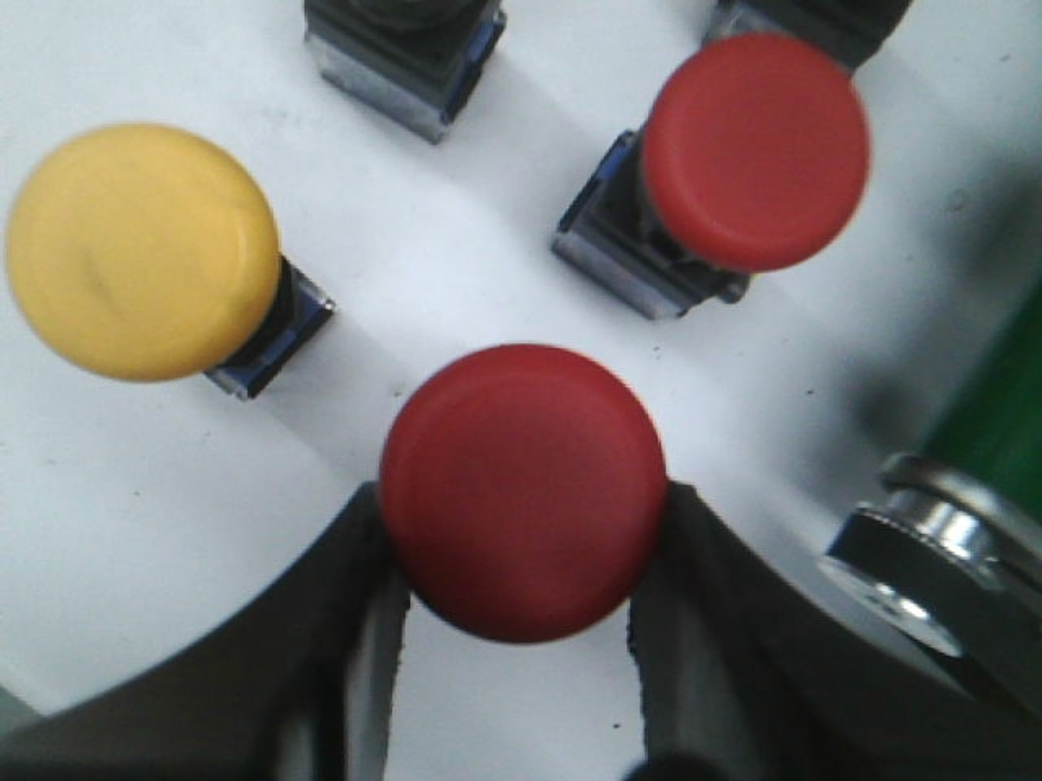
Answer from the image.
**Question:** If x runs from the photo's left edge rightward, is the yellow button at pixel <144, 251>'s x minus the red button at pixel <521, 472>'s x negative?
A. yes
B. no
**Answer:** A

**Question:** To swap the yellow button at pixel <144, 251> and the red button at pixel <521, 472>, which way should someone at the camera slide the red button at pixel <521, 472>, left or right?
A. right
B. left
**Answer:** B

